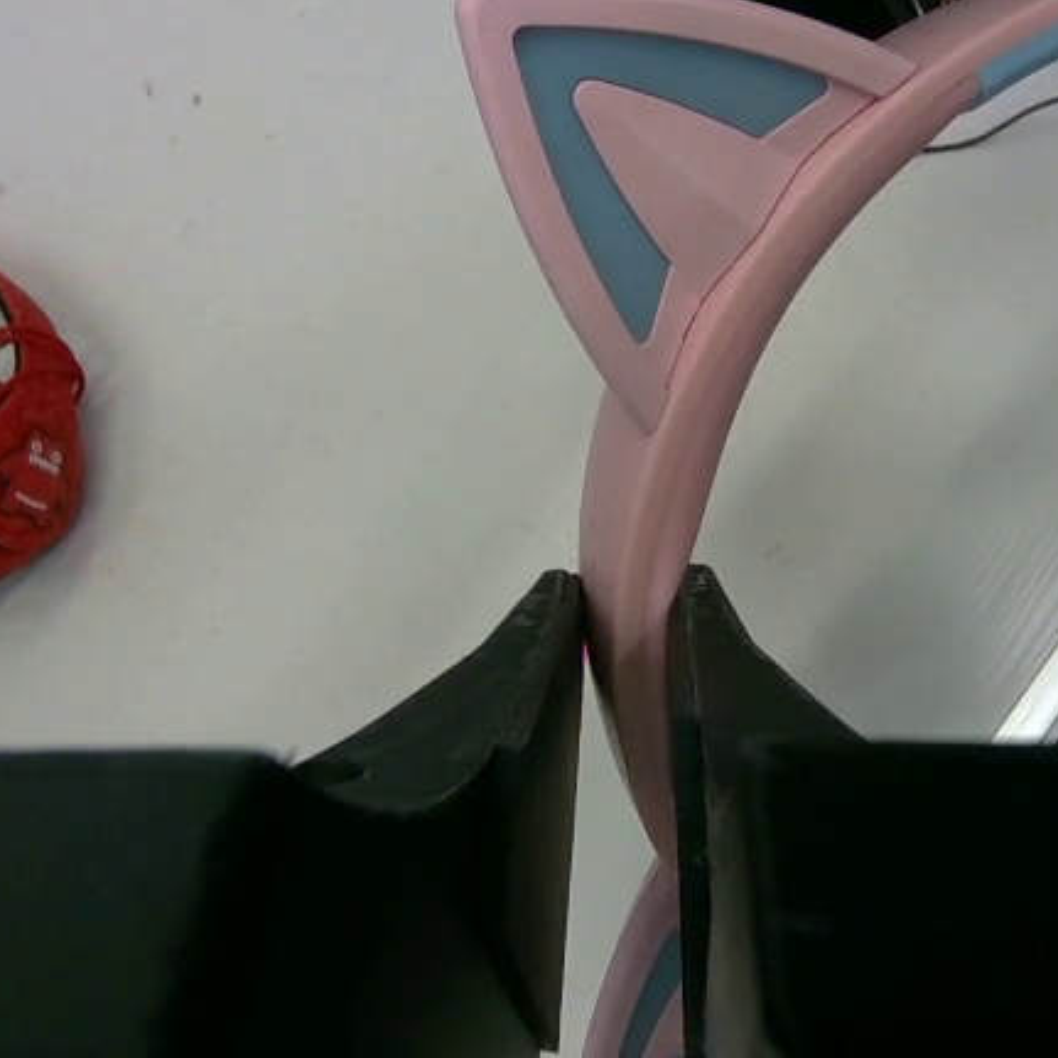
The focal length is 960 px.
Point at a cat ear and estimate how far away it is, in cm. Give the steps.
Position in the image: (654, 114)
Opposite edges: (457, 8), (758, 229)
Span in pixels = √((758 − 457)² + (229 − 8)²) = 373 px
Actual span ≈ 4.2 cm
Depth = focal length × actual span ÷ span in pixels = 960 × 4.2 ÷ 373 = 10.8 cm
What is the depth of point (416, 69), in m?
0.480
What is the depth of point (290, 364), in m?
0.446
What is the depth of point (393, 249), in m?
0.457
